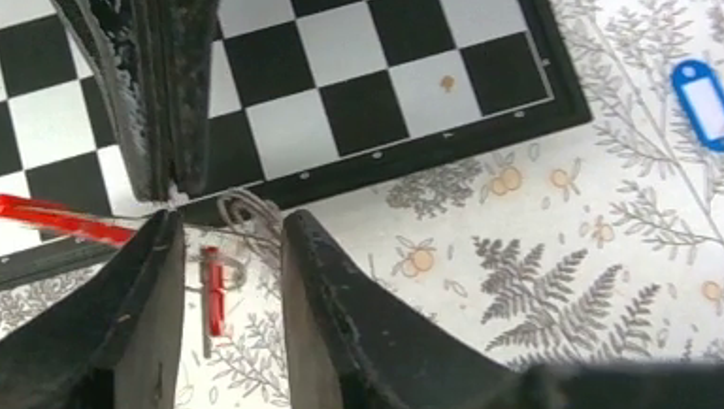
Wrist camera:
Which is the more faraway one, pixel (x=606, y=234) or pixel (x=432, y=338)? It's pixel (x=606, y=234).
Is the distance from the camera to pixel (x=372, y=379) smaller than the distance from the camera to pixel (x=500, y=176)? (yes/no) Yes.
Estimate the camera's range to pixel (x=82, y=80). The camera is 0.371 m from pixel (x=82, y=80).
Let me know whether pixel (x=134, y=215) is farther from the camera than 0.7 m. (yes/no) No.
